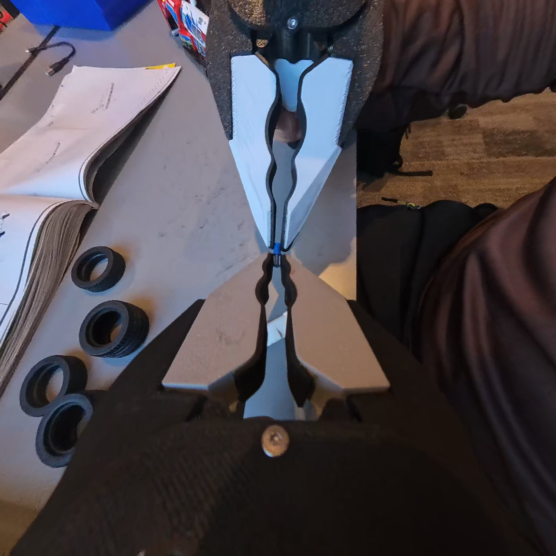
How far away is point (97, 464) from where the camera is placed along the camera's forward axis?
49mm

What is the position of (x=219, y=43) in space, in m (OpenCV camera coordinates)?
(-0.031, -0.125, 0.124)

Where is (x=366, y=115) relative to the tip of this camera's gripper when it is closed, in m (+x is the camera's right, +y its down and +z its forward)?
(0.092, -0.154, 0.089)

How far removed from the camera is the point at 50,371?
0.622ft

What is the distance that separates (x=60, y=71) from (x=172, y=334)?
0.602m

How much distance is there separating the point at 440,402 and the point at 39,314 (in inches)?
11.98

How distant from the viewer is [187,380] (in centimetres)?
6.5

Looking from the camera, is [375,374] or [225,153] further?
[225,153]

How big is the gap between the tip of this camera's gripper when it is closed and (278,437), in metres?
0.112

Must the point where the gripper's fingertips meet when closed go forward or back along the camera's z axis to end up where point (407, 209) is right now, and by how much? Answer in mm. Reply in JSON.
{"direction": "forward", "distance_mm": 171}

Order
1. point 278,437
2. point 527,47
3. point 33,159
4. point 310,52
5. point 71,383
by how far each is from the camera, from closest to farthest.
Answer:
point 278,437 → point 310,52 → point 71,383 → point 527,47 → point 33,159

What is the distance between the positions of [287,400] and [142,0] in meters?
0.726

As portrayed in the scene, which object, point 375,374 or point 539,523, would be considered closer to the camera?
point 375,374

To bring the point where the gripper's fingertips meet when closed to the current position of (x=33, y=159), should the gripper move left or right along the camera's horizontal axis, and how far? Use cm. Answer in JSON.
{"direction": "left", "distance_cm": 30.7}

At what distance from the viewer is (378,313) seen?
0.272 metres

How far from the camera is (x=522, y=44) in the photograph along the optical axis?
20.1 centimetres

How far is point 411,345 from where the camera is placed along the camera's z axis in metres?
0.250

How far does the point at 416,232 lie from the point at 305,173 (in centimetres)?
23.1

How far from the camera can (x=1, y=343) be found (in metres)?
0.191

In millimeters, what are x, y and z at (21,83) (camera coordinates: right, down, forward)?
(-451, -342, 410)

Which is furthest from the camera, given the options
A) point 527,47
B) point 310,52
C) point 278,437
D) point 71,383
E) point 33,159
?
point 33,159

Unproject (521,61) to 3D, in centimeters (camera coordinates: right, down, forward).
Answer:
(21.9, -19.5, 21.0)

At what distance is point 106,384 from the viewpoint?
0.183m

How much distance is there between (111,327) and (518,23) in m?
0.423

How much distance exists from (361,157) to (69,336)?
3.481 feet

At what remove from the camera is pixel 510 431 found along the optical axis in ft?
0.465

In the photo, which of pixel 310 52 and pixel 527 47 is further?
pixel 527 47
